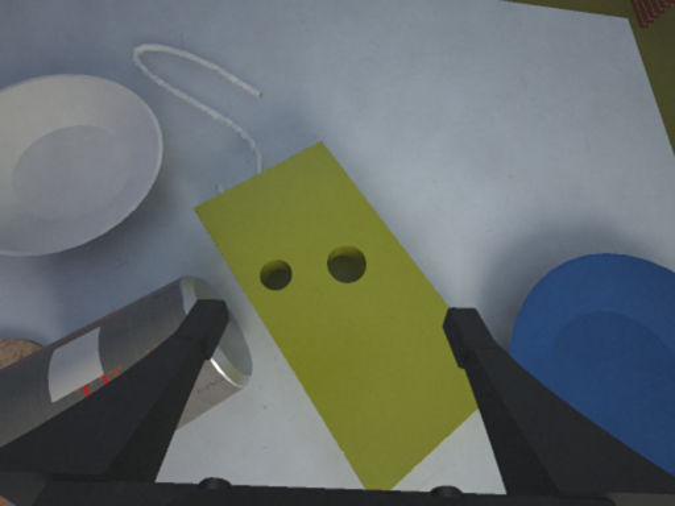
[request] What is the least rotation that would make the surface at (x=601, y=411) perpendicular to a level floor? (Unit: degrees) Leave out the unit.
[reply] 90
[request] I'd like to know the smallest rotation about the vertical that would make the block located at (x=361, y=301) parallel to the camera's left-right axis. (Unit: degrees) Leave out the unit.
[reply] 55
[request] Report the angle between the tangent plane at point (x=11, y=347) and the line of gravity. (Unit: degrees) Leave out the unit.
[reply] 90
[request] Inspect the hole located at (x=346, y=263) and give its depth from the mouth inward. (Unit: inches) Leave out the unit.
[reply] 1
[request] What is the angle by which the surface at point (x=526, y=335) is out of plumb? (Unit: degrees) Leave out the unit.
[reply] 65
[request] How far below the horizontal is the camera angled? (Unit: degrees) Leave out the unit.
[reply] 73
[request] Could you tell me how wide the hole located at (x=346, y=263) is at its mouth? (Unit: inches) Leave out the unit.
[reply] 1
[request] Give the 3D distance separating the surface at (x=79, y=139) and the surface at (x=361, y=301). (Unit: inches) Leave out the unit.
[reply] 10
